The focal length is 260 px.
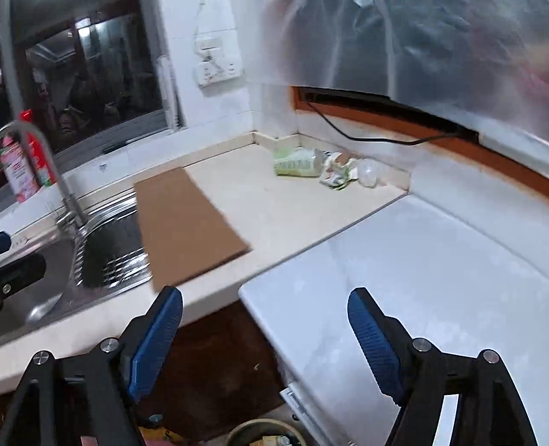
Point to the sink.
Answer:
(52, 300)

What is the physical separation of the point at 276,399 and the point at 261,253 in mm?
612

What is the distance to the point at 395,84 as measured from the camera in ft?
1.262

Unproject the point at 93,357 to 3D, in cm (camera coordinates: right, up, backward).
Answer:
(-5.7, -4.3, -6.1)

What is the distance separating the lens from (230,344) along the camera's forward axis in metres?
0.462

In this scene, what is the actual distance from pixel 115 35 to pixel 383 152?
0.938 m

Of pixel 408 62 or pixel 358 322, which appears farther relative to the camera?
pixel 408 62

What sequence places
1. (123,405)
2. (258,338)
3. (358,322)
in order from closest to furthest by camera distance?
(123,405), (358,322), (258,338)

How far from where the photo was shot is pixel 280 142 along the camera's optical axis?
0.808m

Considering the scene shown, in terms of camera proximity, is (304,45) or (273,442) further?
(273,442)

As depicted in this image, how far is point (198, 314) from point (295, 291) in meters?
0.147

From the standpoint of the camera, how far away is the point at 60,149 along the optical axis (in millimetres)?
688

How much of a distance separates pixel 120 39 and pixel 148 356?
1.011 metres

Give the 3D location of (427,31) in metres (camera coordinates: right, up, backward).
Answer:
(0.244, 0.299, -0.280)

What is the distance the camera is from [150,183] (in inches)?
29.14

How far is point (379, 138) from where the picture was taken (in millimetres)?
549

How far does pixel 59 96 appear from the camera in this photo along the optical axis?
0.609m

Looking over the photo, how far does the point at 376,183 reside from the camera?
55.7 cm
